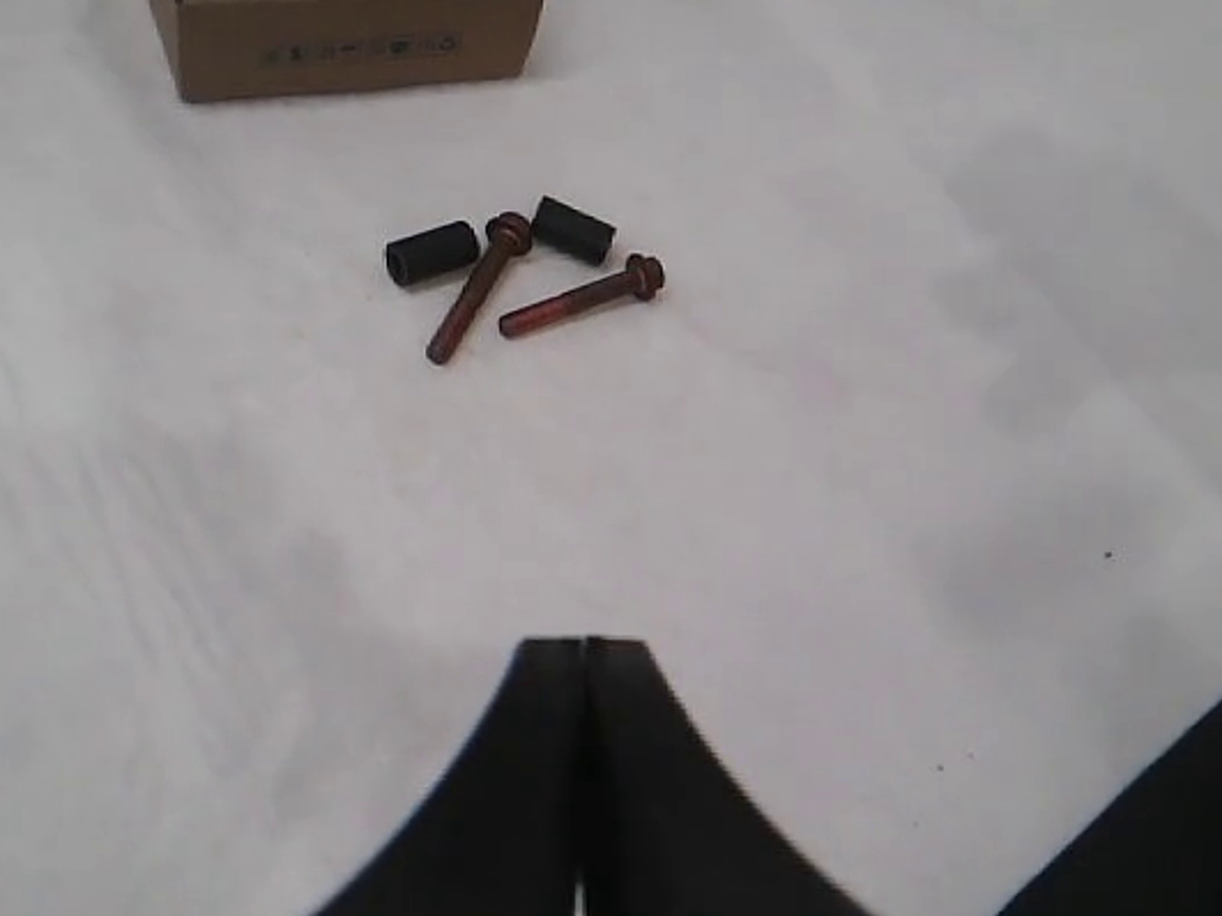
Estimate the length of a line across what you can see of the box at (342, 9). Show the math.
True span ≈ 15.2 cm
Edge pixels: (153, 9), (539, 9)
Span in the image = 539 − 153 = 386 px
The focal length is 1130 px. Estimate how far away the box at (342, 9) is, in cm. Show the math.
Depth = focal length × true span ÷ span in the image = 1130 × 15.2 ÷ 386 = 44.5 cm
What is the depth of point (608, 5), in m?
0.54
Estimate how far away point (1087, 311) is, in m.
0.53
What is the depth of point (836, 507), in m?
0.44
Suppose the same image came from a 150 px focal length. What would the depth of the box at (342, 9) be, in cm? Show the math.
Depth = focal length × true span ÷ span in the image = 150 × 15.2 ÷ 386 = 5.9 cm
